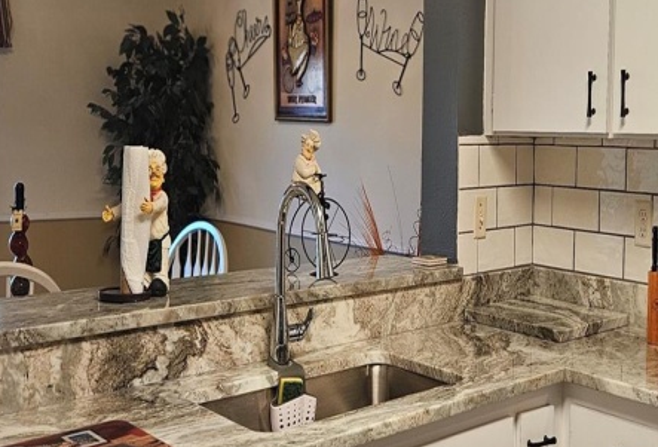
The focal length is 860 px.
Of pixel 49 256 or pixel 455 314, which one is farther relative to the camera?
pixel 49 256

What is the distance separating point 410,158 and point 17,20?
7.72ft

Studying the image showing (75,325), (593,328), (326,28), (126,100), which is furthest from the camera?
(126,100)

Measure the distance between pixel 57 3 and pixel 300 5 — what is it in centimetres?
149

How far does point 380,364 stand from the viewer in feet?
7.01

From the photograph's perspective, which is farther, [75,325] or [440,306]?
[440,306]

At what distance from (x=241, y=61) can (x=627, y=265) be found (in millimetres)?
2678

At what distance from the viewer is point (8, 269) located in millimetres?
2653

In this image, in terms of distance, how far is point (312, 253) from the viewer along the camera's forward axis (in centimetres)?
394

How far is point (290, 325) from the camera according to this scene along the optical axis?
2063 millimetres

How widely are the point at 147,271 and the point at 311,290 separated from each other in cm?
39

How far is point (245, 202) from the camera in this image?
4.59 meters

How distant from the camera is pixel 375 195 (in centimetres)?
368

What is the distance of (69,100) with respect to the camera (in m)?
4.78

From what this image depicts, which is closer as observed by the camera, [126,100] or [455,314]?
[455,314]

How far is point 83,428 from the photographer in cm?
160

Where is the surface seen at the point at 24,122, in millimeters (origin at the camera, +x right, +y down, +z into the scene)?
(-1565, -525, 4649)

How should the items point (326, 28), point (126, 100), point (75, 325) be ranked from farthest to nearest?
point (126, 100) → point (326, 28) → point (75, 325)

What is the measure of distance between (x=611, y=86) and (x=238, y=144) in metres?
2.77

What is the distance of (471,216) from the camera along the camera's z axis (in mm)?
2434

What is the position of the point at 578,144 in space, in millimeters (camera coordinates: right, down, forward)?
(723, -228, 2442)

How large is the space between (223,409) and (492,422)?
0.58 meters

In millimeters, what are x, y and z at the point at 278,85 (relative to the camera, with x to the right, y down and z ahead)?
(-239, -667, 4201)
